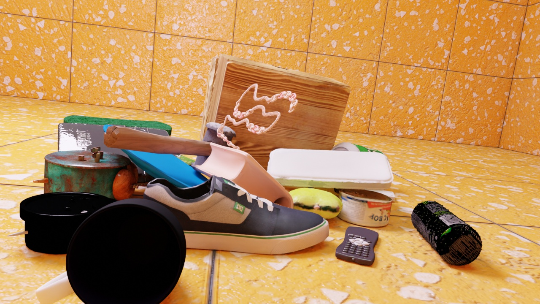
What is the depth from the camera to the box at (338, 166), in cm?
69.9
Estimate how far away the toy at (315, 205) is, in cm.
61.8
